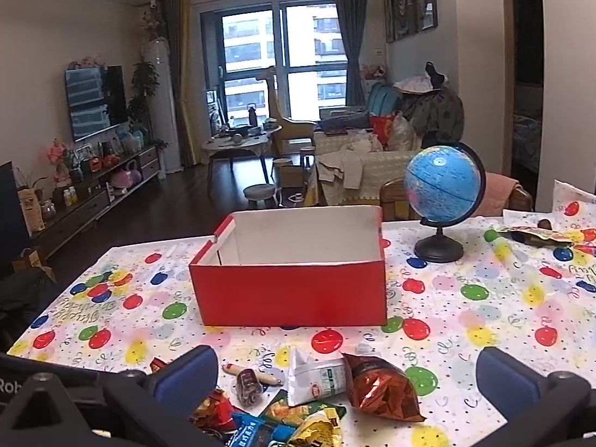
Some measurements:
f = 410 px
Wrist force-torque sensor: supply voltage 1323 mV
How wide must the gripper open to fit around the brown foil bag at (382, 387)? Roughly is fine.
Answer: Measured across, the brown foil bag at (382, 387) comes to 7 cm.
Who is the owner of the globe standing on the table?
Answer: The photo does not show who owns the globe, so I cannot tell.
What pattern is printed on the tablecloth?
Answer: Colourful balloons on a white background.
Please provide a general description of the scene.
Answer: A table in a living room holds an open box, a globe and a pile of packaged items near the robot's gripper. Behind it are a sofa, a small table, a wall-mounted television above a long cabinet, and a large window overlooking other buildings.
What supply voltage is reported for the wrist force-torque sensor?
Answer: The reported supply voltage is 1323 mV.
